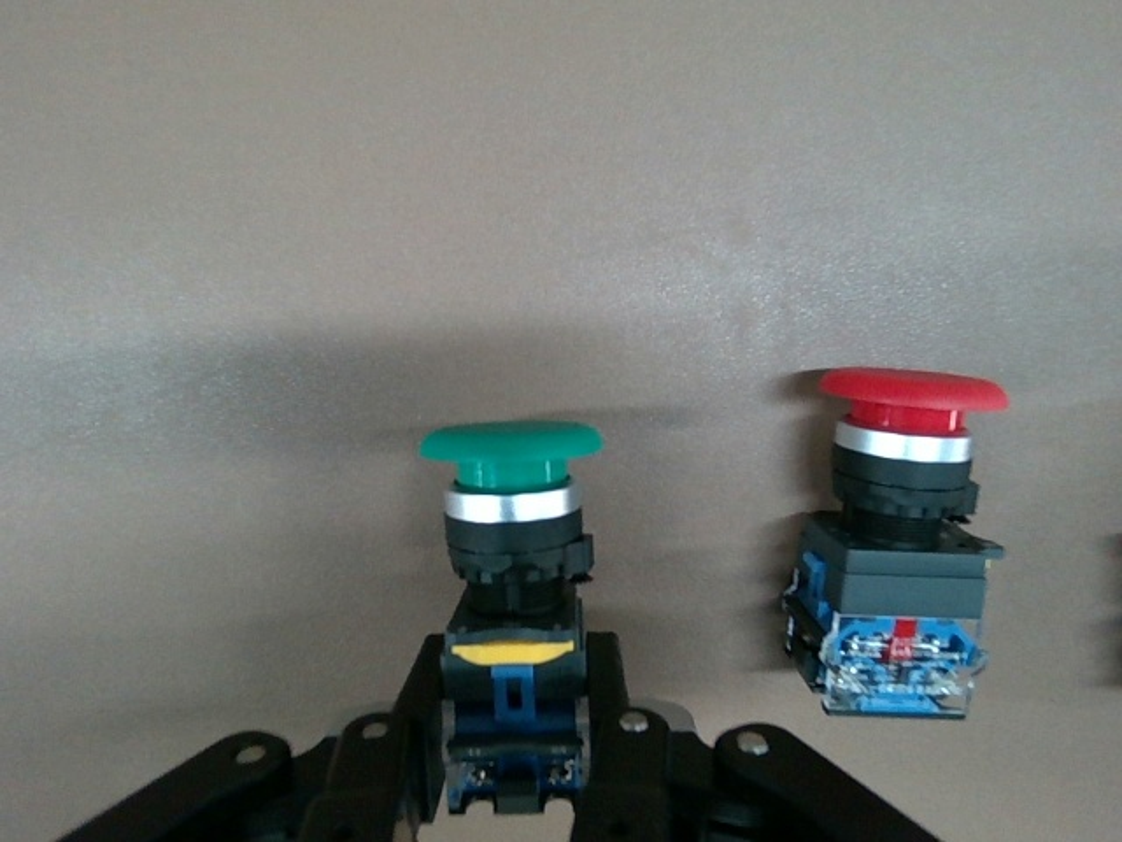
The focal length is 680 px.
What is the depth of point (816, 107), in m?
0.163
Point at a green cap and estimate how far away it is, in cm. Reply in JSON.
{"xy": [504, 456], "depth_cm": 13.2}
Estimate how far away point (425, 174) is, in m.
0.165
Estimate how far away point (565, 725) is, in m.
0.133
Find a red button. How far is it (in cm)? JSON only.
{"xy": [905, 402], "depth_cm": 14.4}
